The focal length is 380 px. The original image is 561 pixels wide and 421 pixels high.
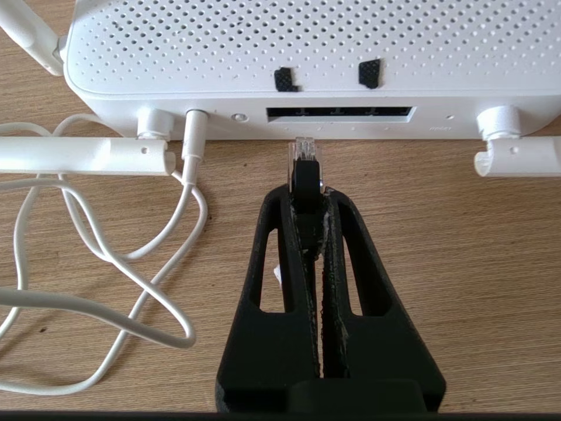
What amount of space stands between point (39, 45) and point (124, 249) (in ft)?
0.294

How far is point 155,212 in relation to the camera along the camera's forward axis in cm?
16.3

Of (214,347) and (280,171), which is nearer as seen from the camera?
(214,347)

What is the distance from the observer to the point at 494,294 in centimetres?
14.6

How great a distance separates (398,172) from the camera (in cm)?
16.3

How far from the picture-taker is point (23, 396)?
0.468ft

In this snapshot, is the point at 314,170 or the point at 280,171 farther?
the point at 280,171

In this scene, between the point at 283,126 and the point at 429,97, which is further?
the point at 283,126

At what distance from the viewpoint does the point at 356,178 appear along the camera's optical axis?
163mm

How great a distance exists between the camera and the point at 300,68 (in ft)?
0.456

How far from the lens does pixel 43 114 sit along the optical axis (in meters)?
0.182

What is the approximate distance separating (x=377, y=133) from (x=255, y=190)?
5.7 centimetres

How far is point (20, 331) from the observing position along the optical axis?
15.0 centimetres

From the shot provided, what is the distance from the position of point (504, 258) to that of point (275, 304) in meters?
0.092

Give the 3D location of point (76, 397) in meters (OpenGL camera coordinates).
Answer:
(-0.078, -0.071, -0.142)

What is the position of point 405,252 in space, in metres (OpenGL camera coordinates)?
(0.050, -0.017, -0.153)

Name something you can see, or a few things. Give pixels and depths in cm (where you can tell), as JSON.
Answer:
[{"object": "desk", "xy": [484, 264], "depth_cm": 15.0}, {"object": "white antennas", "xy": [40, 155], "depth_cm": 14.2}, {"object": "router", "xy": [331, 53], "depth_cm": 14.0}, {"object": "thin white cord", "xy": [75, 233]}, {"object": "ethernet cable", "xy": [305, 176]}]

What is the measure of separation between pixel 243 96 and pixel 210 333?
0.297 ft
